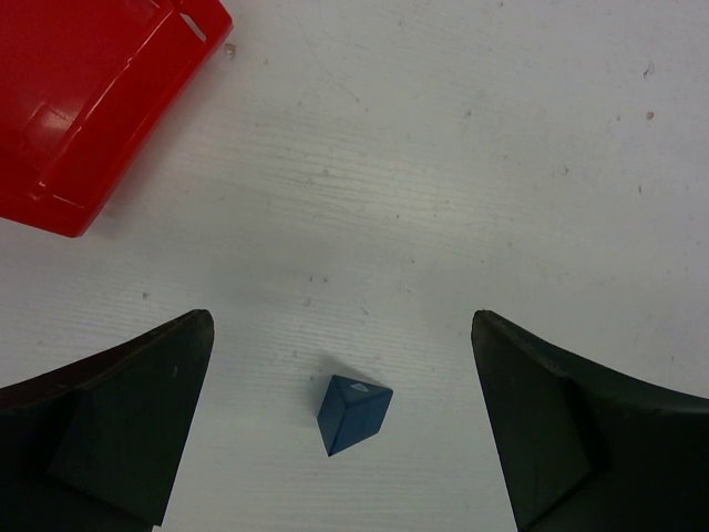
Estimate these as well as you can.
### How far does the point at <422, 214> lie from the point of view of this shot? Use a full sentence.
In camera coordinates, the point at <422, 214> has a depth of 251 millimeters.

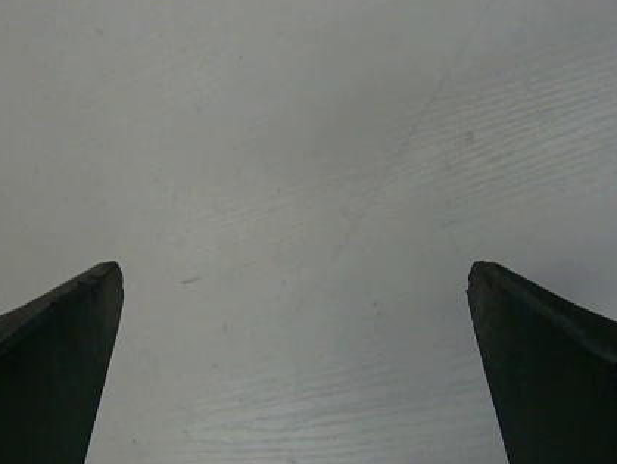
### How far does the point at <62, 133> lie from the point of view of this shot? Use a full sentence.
In camera coordinates, the point at <62, 133> has a depth of 317 millimeters.

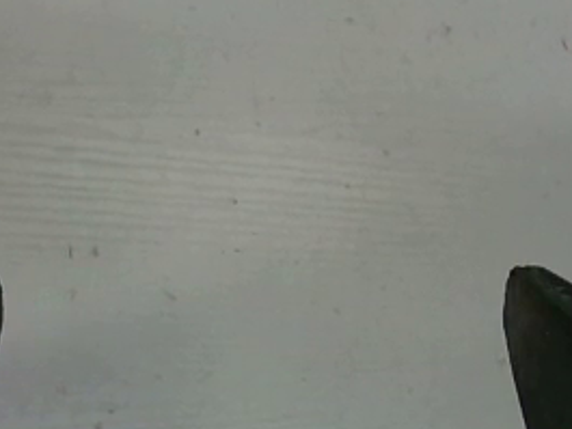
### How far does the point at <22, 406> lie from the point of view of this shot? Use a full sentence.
In camera coordinates, the point at <22, 406> has a depth of 274 millimeters.

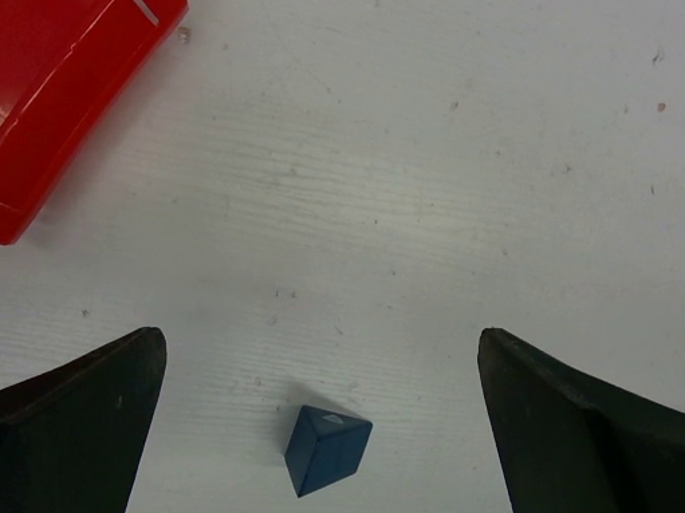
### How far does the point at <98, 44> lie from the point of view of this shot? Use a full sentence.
In camera coordinates, the point at <98, 44> has a depth of 189 millimeters.

